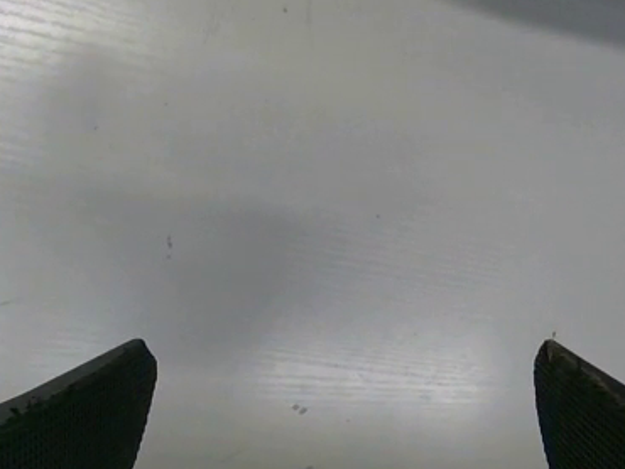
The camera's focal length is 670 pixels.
Q: Figure out whether the point at x=622, y=12 or the point at x=110, y=181 is nearer the camera.
A: the point at x=110, y=181
Q: What's the distance between the point at x=117, y=177 and the point at x=505, y=196? A rough figure will do.
A: 21 centimetres
Q: Compute the depth of the point at x=195, y=301 in camera coordinates. A rough figure will do.
A: 34 centimetres
Q: Compute the depth of the point at x=276, y=201 in camera coordinates. A rough figure will do.
A: 34 centimetres
Q: Measure how far the point at x=110, y=181 and the point at x=276, y=201 are from each other. A rough figure will do.
A: 8 centimetres
Q: Can you tell how far the point at x=117, y=177 is from the camera? A rough figure will do.
A: 31 centimetres
Q: depth of the point at x=505, y=196
A rough figure will do.
A: 38 centimetres
Q: Depth to the point at x=539, y=248, please. A rough figure will do.
A: 40 centimetres
